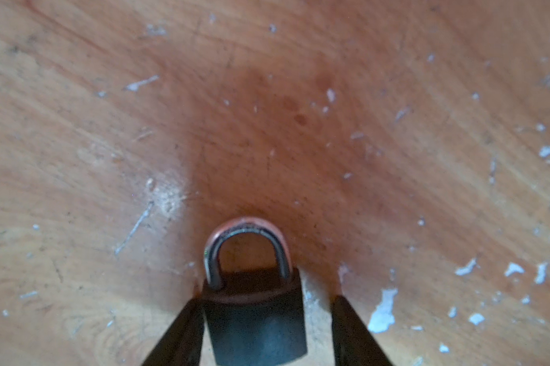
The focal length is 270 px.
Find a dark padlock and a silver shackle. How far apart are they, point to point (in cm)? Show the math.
Dark padlock: at (254, 300), depth ~ 8.1 cm
Silver shackle: at (257, 225), depth ~ 8.5 cm
Gap across the image ~ 2.0 cm
Depth gap = 8.5 - 8.1 = 0.4 cm
Total distance = sqrt(gap across the image**2 + depth gap**2) = sqrt(2.0**2 + 0.4**2) = 2.0 cm
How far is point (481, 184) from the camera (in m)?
0.087
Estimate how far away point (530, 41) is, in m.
0.074
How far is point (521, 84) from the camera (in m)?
0.078
